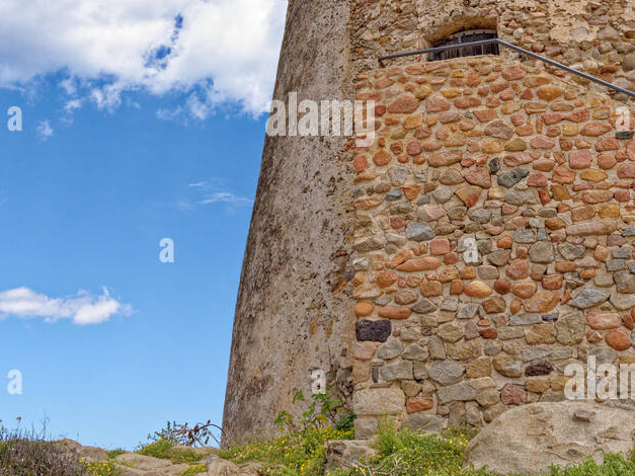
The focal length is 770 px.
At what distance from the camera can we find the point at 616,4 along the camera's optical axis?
32.7 ft

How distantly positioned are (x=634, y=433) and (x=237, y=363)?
6.95 meters

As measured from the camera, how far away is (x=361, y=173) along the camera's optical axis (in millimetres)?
8507

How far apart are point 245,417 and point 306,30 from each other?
240 inches

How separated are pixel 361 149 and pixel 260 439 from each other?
430 cm

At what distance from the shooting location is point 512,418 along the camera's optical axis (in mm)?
6573

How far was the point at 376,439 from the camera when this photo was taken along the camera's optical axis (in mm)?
7444

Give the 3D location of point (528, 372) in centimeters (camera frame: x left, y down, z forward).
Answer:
(-205, 129, 764)

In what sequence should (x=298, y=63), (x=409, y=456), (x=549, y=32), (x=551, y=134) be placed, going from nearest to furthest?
(x=409, y=456) → (x=551, y=134) → (x=549, y=32) → (x=298, y=63)

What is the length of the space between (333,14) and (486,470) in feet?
25.5

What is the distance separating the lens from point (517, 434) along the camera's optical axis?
20.9 feet

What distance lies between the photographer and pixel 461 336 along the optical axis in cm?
785

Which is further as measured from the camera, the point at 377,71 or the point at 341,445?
the point at 377,71

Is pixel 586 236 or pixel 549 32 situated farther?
pixel 549 32

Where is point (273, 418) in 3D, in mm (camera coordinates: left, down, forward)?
(572, 2360, 10433)

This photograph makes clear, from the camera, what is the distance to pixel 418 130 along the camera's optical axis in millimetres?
8537

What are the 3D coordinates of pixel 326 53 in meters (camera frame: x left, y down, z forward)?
(-0.14, -2.84, 11.62)

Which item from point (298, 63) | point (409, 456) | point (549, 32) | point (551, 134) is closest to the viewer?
point (409, 456)

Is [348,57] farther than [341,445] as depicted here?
Yes

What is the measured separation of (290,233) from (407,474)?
5.42 m

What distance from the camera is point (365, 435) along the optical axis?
758cm

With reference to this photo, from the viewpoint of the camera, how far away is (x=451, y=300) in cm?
796

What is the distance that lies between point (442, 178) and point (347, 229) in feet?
7.11
